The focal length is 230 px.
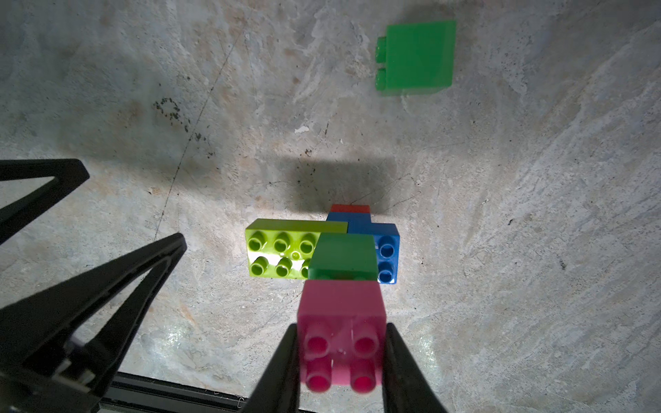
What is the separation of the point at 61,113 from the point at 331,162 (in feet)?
0.74

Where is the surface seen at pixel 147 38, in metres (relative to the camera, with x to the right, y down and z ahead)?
(-0.140, -0.114, 0.171)

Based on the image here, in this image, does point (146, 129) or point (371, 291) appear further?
point (146, 129)

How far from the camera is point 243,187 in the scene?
0.20 metres

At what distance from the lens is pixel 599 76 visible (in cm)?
16.2

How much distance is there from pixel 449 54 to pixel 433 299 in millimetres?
186

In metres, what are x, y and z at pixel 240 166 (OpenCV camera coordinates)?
(-0.080, -0.030, 0.192)

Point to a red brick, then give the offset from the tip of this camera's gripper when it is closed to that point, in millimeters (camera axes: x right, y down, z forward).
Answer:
(350,209), offset (11, -47, 95)

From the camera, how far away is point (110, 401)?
28.4 cm

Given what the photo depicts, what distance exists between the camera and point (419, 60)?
0.14 meters

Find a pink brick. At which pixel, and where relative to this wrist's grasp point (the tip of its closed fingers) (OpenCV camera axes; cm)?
[341,303], offset (0.1, -1.6, -1.0)

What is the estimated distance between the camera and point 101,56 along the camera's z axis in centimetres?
17.7

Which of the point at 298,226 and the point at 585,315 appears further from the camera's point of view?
the point at 585,315

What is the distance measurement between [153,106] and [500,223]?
0.30 metres

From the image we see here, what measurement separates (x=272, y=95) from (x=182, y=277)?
0.19 metres

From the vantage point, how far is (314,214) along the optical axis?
7.94 inches

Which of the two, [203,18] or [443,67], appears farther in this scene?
[203,18]

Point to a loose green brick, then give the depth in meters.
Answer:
(417, 57), 0.140 meters

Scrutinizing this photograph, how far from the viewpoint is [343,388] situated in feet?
0.81

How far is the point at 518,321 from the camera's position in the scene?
21.7 centimetres
